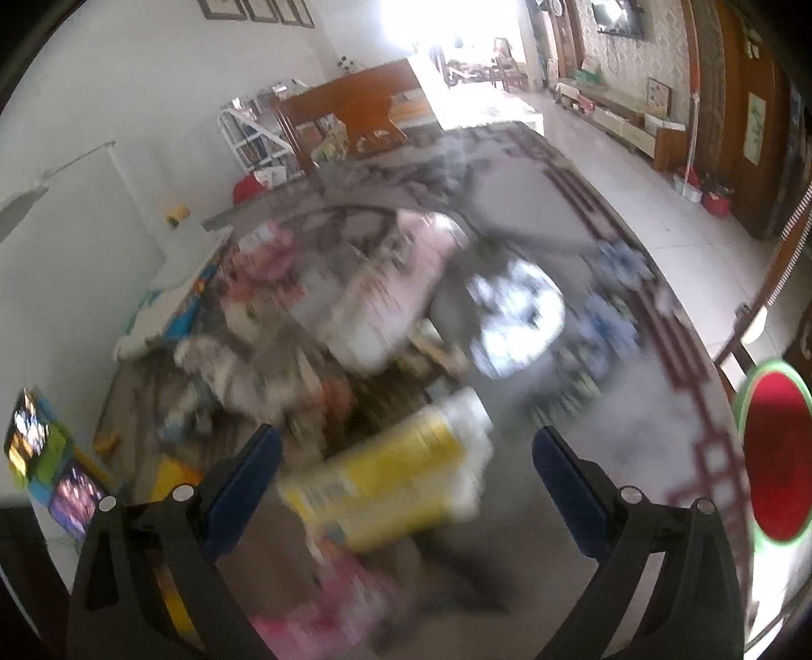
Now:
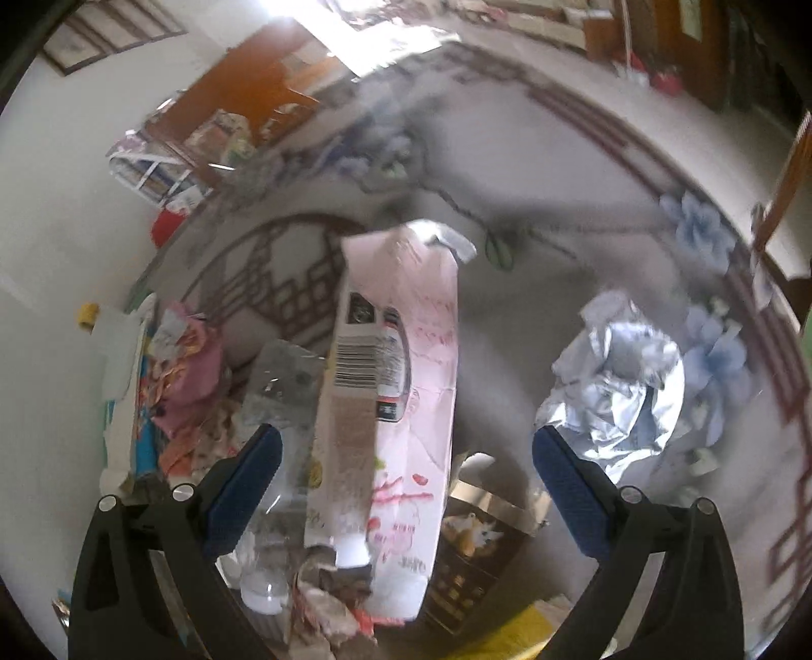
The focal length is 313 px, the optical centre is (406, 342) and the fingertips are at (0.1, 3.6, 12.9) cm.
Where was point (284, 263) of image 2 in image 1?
[351, 230]
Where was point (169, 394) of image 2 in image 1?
[246, 267]
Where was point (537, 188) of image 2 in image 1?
[520, 223]
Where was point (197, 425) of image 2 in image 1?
[258, 289]
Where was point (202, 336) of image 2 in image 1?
[286, 241]
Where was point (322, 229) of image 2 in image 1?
[383, 217]
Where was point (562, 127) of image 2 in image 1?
[556, 194]
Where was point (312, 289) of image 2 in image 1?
[366, 246]
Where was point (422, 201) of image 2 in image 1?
[450, 215]
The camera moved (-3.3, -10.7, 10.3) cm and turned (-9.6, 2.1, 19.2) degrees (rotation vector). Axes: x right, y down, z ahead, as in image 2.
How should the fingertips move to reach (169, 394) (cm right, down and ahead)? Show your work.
In image 1: (246, 267)
Lens distortion: too large to triangulate
Depth ≈ 18.5 cm
Right of the camera ≈ -18.1 cm
Down from the camera ≈ 4.0 cm
Offset = (right, down, depth) − fingertips = (-18.1, 4.0, 18.5) − (0.1, 3.6, 12.9) = (-18.2, 0.4, 5.6) cm
Between the fingers? no
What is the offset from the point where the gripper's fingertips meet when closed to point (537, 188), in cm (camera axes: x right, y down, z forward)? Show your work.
In image 1: (520, 223)
Lens distortion: too large to triangulate
Depth ≈ 18.3 cm
Right of the camera ≈ 9.0 cm
Down from the camera ≈ -10.6 cm
Offset = (right, down, depth) − fingertips = (9.0, -10.6, 18.3) − (0.1, 3.6, 12.9) = (8.9, -14.2, 5.4) cm
Between the fingers? no
